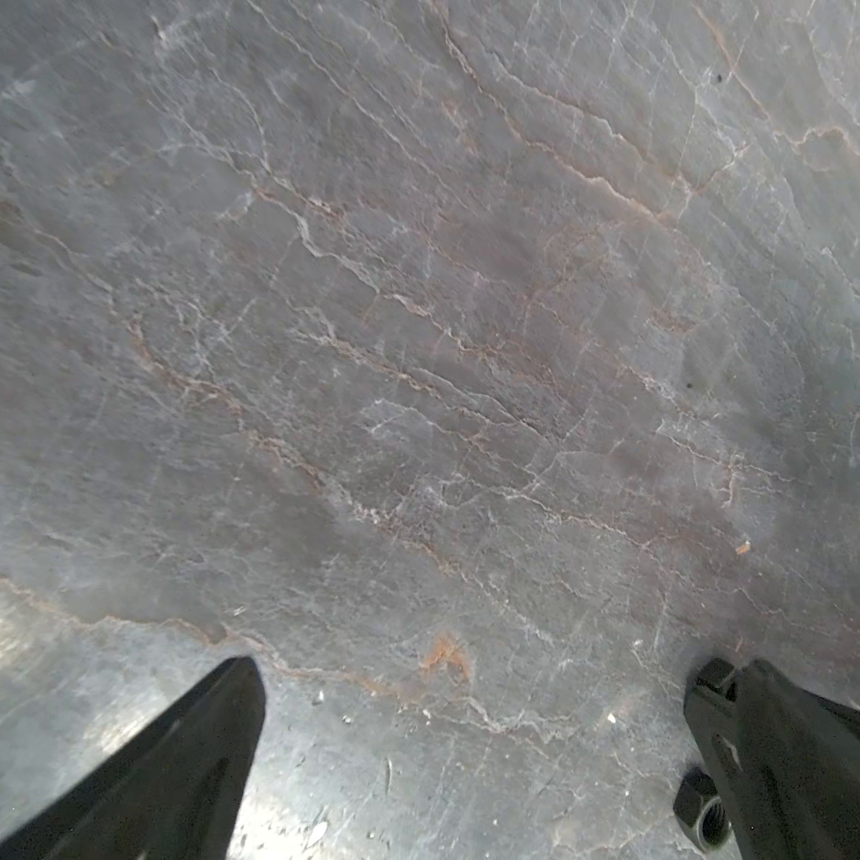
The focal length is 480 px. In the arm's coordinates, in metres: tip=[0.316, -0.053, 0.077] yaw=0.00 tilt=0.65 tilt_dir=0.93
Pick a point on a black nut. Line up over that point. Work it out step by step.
Black nut: at (701, 810)
Going straight down, the gripper lands at: (405, 592)
Error right in the image ≈ 0.113 m
Error up in the image ≈ -0.090 m
Image right, in the arm's axes = (cos(yaw), sin(yaw)) = (cos(0.00), sin(0.00)) = (1.000, 0.000)
Image up, in the arm's axes = (-sin(yaw), cos(yaw)) = (0.000, 1.000)
Move = error right * image right + error up * image up = 0.113 * (1.000, 0.000) + (-0.090) * (0.000, 1.000) = (0.113, -0.090) m
New position = tip + move = (0.316, -0.053) + (0.113, -0.090) = (0.429, -0.143) m
Distance to move = sqrt(0.113^2 + (-0.090)^2) = 0.144 m
Lined up before moving (within 0.02 m)? 0.144 >= 0.02, so no
